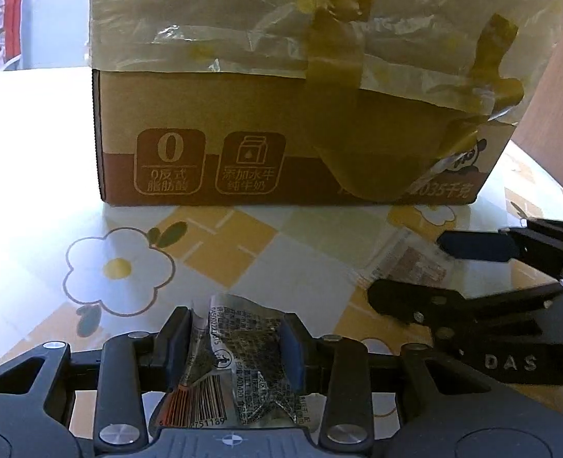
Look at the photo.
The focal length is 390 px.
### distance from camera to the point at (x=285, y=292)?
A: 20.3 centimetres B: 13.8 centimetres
A: 20.3 centimetres

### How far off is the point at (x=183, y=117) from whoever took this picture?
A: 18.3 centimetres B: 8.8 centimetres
A: 18.3 centimetres

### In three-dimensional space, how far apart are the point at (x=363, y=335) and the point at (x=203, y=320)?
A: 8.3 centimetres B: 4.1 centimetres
A: 8.3 centimetres

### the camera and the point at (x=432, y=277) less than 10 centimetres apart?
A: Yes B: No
B: No

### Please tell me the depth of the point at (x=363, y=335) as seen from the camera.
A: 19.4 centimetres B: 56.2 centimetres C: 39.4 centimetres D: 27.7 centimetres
A: 19.4 centimetres

